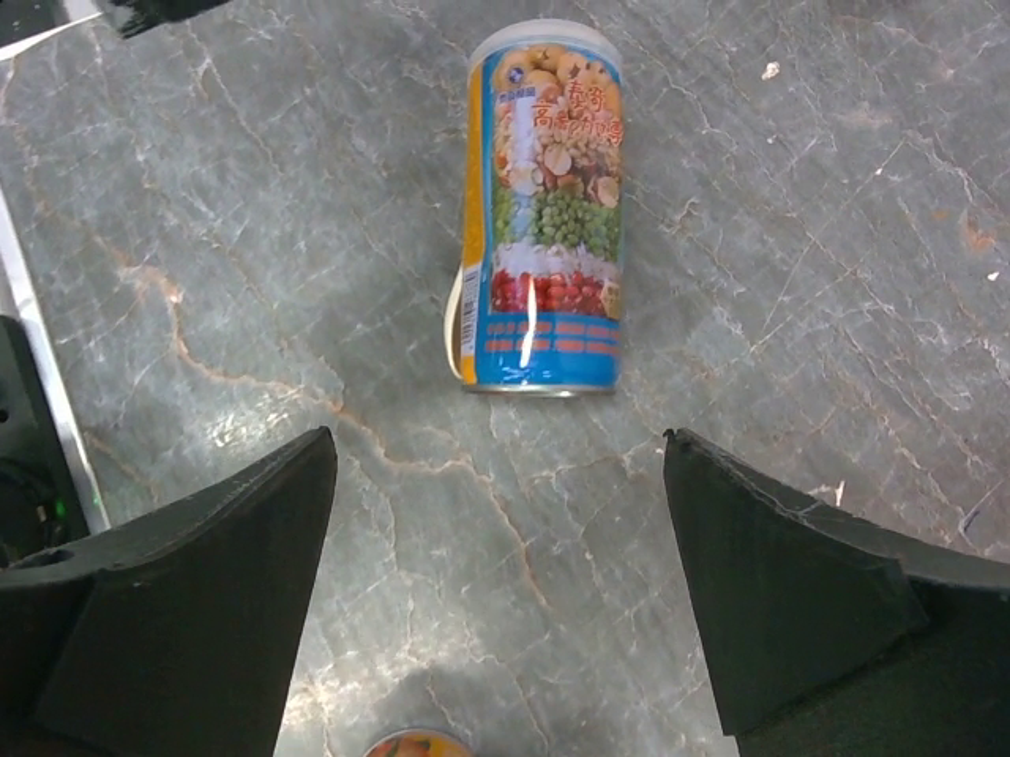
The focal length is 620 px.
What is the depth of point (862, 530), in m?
0.09
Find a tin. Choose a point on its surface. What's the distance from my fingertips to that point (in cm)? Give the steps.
Where the fingertips would meet: pixel (497, 450), depth ≈ 14.9 cm
Tin: pixel (534, 300), depth ≈ 22.8 cm
Forward = object depth - fingertip depth = 22.8 - 14.9 = 7.9 cm
Right of the fingertips ≈ 1.3 cm
Down from the fingertips ≈ -4.6 cm
Straight-line distance = √(forward² + right² + down²) = √(7.9² + 1.3² + (-4.6)²) = 9.2 cm
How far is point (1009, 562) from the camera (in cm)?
28.3
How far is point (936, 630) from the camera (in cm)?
5.8
